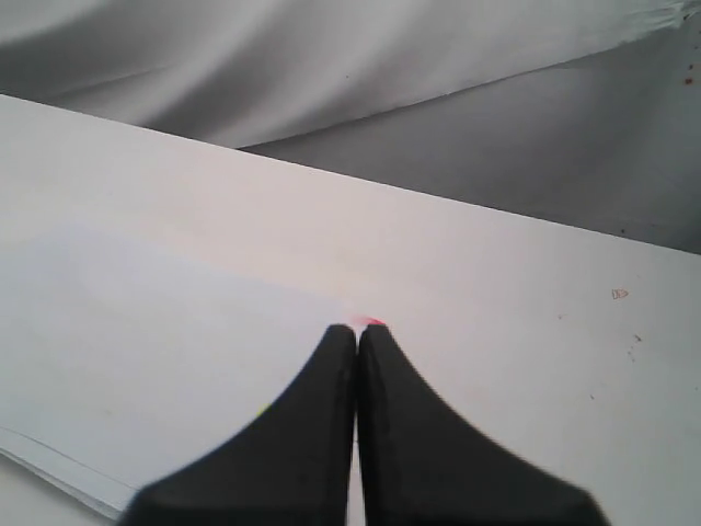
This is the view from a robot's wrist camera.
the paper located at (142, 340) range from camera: 43.9 centimetres
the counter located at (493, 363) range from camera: 44.6 centimetres
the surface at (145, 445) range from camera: 35.3 centimetres
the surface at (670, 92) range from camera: 84.9 centimetres
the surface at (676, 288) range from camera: 56.6 centimetres
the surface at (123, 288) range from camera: 49.7 centimetres
